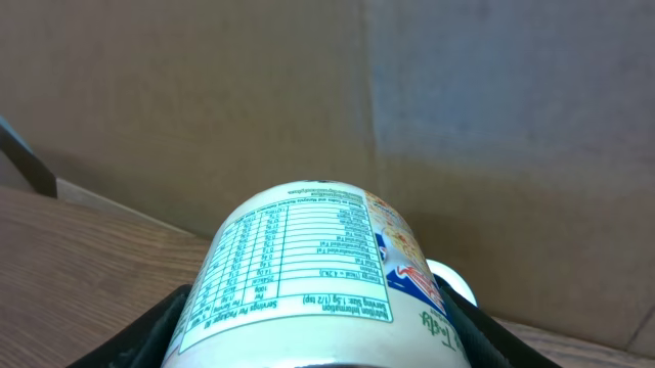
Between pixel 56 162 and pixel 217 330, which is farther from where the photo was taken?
pixel 56 162

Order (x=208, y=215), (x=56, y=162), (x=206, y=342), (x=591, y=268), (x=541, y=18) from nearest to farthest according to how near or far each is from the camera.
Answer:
(x=206, y=342) → (x=541, y=18) → (x=591, y=268) → (x=208, y=215) → (x=56, y=162)

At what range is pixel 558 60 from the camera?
0.409 ft

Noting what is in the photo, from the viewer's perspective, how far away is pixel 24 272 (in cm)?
35.0

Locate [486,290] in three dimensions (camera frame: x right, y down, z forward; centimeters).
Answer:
(10.9, 7.3, 22.2)

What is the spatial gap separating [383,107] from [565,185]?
93 millimetres

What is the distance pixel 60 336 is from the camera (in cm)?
27.3

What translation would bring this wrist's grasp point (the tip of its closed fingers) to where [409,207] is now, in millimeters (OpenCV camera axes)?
(53, -20, 110)

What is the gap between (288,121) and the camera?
20.8 centimetres

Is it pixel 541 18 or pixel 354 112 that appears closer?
pixel 541 18

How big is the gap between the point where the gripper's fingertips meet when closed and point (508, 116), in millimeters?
115

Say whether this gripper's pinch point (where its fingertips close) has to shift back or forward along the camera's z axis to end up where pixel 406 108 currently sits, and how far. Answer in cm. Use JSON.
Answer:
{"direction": "forward", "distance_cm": 7.0}

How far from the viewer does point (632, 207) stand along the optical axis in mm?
145

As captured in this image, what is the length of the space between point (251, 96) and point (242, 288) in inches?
6.42

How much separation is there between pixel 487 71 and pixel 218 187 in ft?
0.76

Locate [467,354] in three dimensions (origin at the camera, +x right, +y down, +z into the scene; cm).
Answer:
(3.1, 3.7, 7.1)

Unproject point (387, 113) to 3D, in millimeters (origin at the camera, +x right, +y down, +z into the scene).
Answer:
(33, -36, 172)

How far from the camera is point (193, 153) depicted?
0.28 metres

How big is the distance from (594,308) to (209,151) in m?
0.28

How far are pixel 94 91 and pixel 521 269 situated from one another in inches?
14.41

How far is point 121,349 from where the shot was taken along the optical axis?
0.198 feet

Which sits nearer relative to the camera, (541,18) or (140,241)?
(541,18)

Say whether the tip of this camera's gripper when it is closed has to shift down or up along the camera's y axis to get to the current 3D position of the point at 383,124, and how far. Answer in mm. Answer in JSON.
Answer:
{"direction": "up", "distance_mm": 66}

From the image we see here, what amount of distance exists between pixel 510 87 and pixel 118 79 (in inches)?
11.13

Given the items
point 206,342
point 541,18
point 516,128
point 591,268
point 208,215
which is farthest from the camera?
point 208,215

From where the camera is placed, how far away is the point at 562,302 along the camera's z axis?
198mm

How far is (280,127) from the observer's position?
214 millimetres
